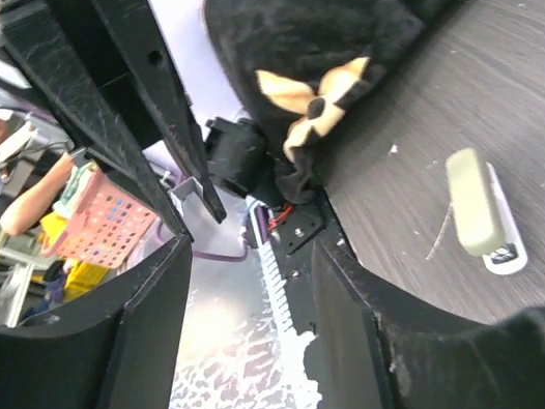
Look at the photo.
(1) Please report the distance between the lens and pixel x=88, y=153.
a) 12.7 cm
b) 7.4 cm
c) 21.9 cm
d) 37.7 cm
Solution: c)
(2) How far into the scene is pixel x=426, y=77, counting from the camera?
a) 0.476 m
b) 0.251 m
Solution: a)
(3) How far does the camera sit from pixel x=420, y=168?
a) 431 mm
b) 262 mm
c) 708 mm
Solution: a)
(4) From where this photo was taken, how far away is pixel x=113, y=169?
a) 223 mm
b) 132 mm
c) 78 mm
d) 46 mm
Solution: a)
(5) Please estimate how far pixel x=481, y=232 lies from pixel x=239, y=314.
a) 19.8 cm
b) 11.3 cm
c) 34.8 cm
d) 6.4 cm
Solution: c)
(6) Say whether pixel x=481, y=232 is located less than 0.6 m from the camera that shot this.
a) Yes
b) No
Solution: a)
